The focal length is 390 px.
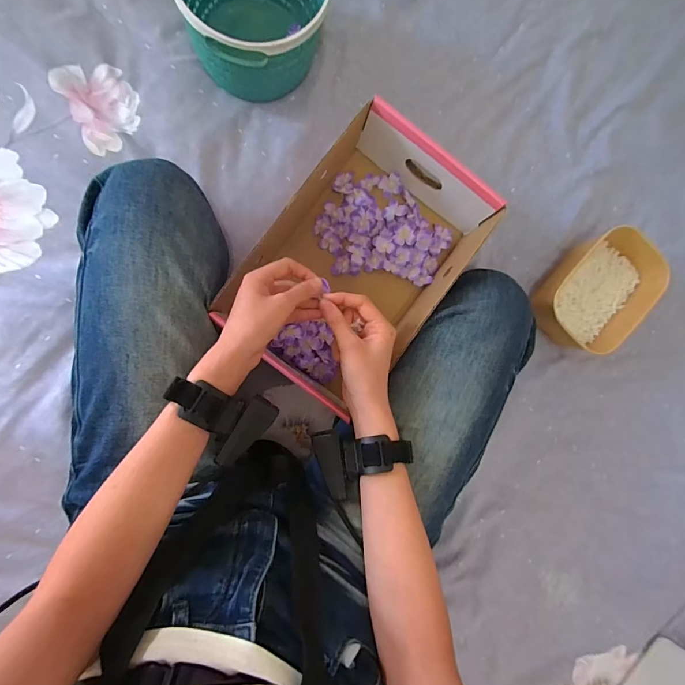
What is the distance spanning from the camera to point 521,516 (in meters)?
0.580

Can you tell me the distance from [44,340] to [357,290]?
1.326ft

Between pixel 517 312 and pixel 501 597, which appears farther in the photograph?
pixel 501 597

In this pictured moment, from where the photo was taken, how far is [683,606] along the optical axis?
632 mm

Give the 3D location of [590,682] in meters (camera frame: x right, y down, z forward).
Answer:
(0.365, 0.504, 0.594)

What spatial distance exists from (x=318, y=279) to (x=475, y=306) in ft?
0.610

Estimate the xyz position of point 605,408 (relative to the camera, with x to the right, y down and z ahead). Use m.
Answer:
(0.396, 0.101, 0.609)

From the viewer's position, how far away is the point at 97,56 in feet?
1.612

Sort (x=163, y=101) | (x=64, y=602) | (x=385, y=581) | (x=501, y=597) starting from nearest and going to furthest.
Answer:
1. (x=64, y=602)
2. (x=385, y=581)
3. (x=163, y=101)
4. (x=501, y=597)

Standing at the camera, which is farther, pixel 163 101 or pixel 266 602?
pixel 163 101

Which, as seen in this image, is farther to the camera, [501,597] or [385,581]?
[501,597]

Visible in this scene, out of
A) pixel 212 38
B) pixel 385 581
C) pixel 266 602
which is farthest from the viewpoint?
pixel 212 38

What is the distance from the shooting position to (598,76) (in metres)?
0.594

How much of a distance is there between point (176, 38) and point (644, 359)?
0.806 m

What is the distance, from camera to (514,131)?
23.15 inches

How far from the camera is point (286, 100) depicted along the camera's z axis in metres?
0.532

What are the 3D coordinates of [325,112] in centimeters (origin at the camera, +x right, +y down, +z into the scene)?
(-2.4, -31.2, 53.5)

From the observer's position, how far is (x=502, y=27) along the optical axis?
1.905 ft

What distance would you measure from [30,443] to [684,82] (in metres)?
1.038

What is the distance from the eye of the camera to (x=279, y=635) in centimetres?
31.7

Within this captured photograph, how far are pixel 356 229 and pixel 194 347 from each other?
0.270 m

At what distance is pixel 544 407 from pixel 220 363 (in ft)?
1.580

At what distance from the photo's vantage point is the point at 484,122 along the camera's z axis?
0.580 metres
